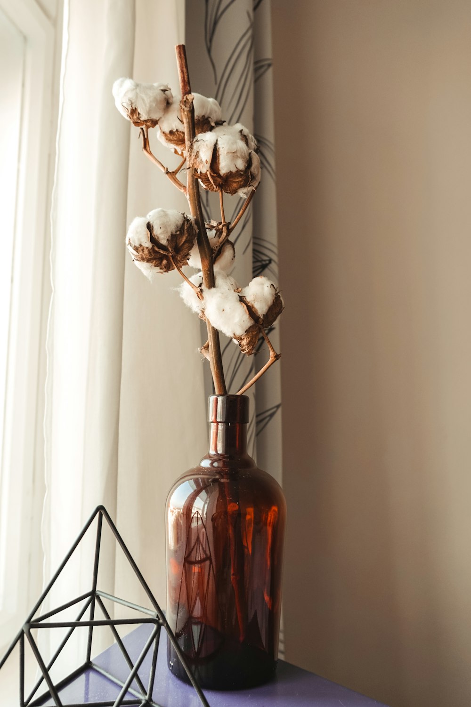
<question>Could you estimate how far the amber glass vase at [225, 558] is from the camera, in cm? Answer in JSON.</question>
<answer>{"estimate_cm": 57.7}</answer>
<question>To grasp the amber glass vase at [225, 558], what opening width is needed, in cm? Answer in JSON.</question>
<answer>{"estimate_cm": 9.5}</answer>
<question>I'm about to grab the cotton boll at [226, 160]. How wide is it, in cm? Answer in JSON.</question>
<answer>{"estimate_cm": 5.8}</answer>
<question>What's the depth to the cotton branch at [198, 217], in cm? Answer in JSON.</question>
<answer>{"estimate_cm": 62.0}</answer>
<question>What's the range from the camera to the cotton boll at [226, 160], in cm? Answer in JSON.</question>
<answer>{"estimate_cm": 55.9}</answer>
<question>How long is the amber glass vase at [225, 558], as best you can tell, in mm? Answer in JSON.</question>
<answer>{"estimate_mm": 249}</answer>
